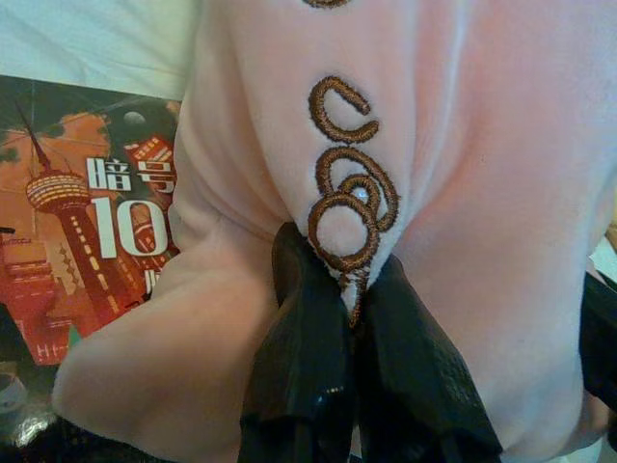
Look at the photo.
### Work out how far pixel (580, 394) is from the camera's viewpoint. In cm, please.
10.8 centimetres.

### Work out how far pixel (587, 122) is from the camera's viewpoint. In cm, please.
9.6 centimetres.

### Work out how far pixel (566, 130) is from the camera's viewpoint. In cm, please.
9.5 centimetres.

